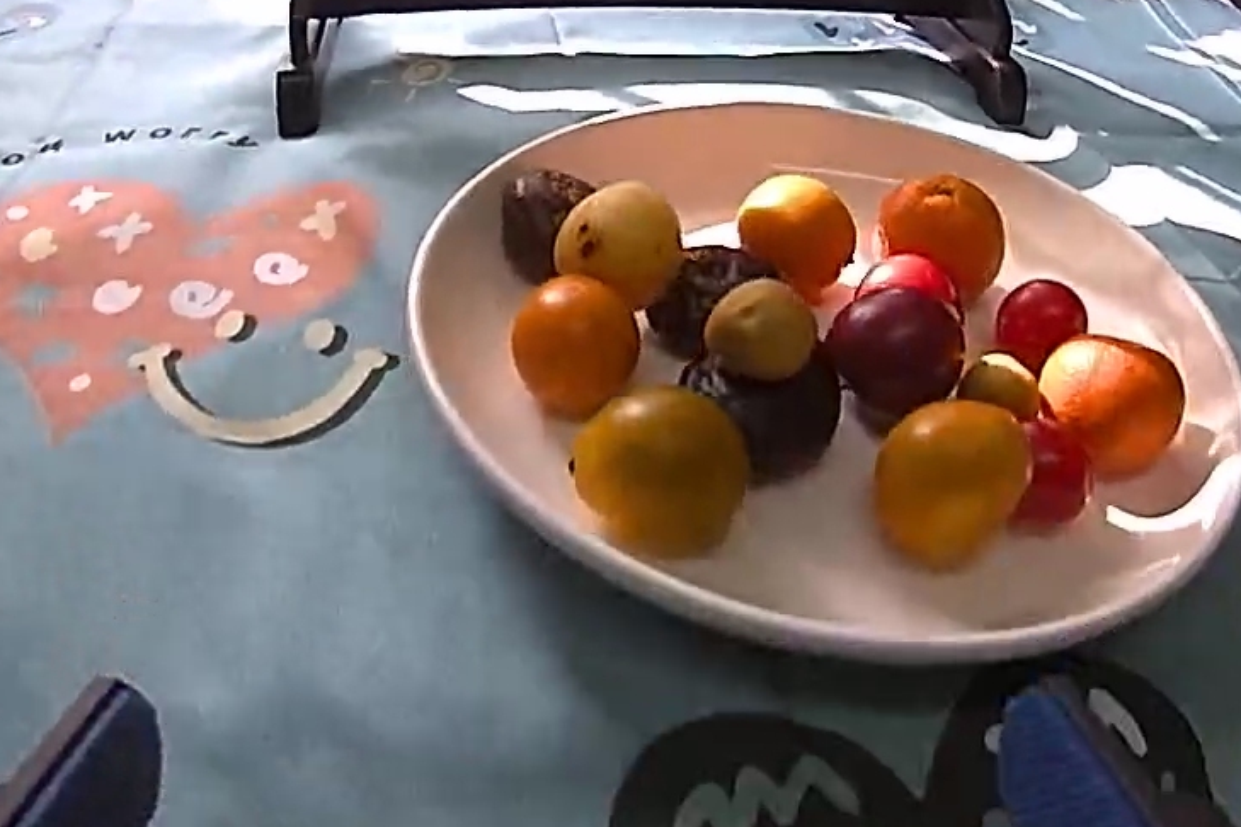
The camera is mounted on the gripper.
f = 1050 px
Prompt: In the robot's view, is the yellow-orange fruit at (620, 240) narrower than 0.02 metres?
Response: No.

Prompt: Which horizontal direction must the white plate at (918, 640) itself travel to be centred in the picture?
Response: Left.

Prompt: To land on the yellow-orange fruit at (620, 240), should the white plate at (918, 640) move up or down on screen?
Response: Up.

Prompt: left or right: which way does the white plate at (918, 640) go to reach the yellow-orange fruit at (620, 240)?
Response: Left.

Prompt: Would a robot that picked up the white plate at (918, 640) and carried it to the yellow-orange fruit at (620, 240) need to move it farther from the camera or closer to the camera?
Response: Farther.

